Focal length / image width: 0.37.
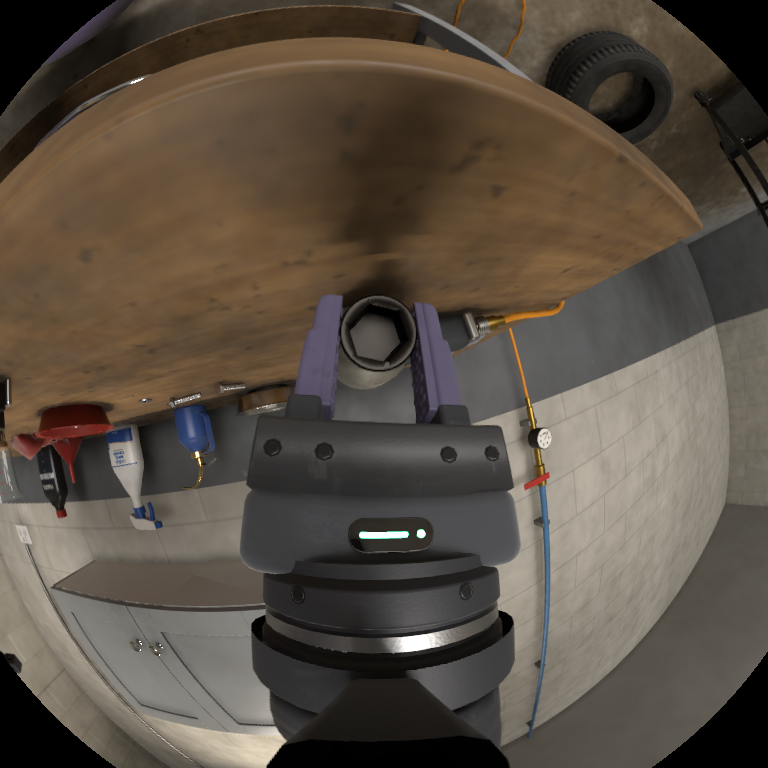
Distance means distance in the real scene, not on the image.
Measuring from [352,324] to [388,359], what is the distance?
21 mm

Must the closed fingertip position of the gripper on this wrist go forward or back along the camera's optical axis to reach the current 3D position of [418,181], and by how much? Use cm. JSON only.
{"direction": "back", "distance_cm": 2.8}

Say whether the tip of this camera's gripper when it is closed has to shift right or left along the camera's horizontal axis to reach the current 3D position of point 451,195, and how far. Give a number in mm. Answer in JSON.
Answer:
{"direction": "right", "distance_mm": 35}

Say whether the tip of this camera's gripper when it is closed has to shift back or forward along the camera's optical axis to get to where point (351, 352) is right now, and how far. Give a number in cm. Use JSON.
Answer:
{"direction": "back", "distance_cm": 1.9}

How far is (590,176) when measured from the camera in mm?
91

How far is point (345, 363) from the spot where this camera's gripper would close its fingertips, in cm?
8.3

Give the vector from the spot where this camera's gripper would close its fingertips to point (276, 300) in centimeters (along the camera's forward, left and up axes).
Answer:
(5.6, 7.2, 2.5)

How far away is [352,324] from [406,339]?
0.078 feet

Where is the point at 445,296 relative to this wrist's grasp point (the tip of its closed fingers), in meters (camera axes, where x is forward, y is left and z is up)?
(0.133, -0.063, 0.051)

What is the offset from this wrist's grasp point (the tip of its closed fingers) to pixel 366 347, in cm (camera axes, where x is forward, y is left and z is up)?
(-0.1, 0.4, -1.7)

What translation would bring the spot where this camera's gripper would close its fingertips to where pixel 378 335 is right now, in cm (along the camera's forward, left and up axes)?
(-0.1, -0.1, -1.1)

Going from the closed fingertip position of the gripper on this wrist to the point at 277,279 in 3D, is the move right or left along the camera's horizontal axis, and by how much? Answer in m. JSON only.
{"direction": "left", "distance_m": 0.061}

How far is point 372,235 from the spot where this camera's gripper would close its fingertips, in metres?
0.047

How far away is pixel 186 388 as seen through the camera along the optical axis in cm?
34.9

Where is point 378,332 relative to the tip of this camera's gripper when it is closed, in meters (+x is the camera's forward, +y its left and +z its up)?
(-0.001, -0.001, -0.010)

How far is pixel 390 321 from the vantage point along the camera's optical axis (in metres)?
0.126

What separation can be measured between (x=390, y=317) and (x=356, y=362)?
0.102 ft

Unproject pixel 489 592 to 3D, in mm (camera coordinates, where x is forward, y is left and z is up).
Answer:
(46, -23, -45)

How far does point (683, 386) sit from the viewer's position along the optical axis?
1180 millimetres

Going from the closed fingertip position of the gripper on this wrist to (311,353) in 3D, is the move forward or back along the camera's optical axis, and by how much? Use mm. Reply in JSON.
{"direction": "back", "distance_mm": 31}
